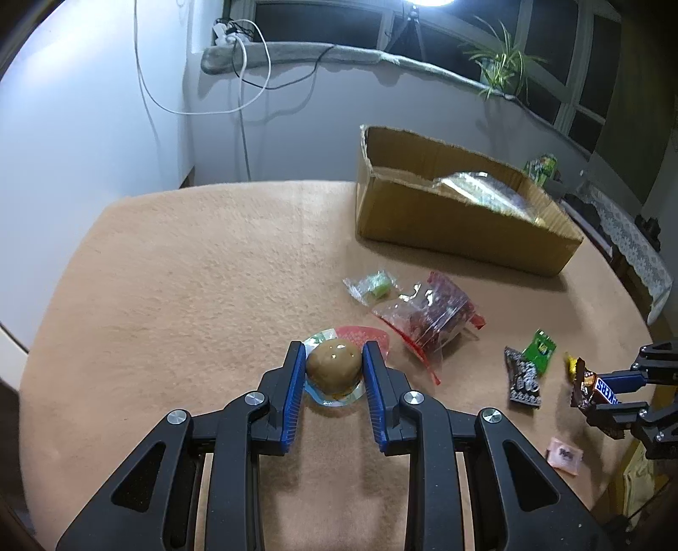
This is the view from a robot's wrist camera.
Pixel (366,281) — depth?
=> That's 18.6 centimetres.
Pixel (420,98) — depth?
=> That's 54.4 centimetres.
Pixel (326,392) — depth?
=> That's 11.4 centimetres.
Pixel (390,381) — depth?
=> That's 8.9 centimetres.
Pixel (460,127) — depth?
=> That's 61.3 centimetres.
